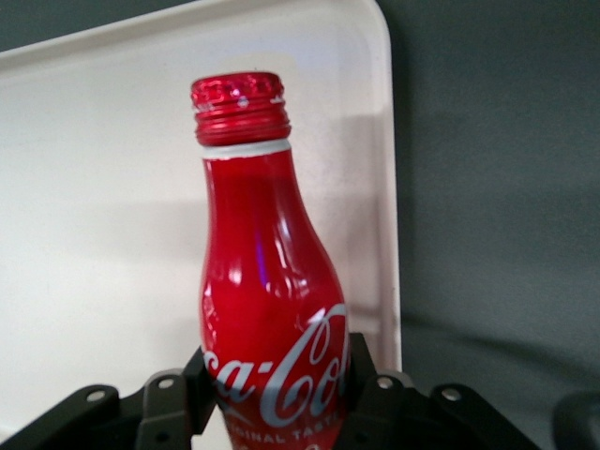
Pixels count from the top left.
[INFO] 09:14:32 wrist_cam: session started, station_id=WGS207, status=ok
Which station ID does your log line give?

WGS207

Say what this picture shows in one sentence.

The picture shows a red Coca-Cola bottle between black gripper jaws, with a pale tray and a dark surface behind it.

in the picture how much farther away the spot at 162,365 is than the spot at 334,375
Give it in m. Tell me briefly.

0.108 meters farther.

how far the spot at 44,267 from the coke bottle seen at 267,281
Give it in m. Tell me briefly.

approx 0.210 meters

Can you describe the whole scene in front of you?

A red Coca-Cola bottle with a red cap is between the black jaws of my gripper. Behind it is a cream tray with a rounded corner, resting on a dark grey-green surface.

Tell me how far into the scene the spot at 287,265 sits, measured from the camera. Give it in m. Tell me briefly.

Close to 0.099 meters.

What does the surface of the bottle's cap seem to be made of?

Shiny red metal

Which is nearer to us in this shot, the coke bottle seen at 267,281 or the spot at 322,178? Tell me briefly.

The coke bottle seen at 267,281.

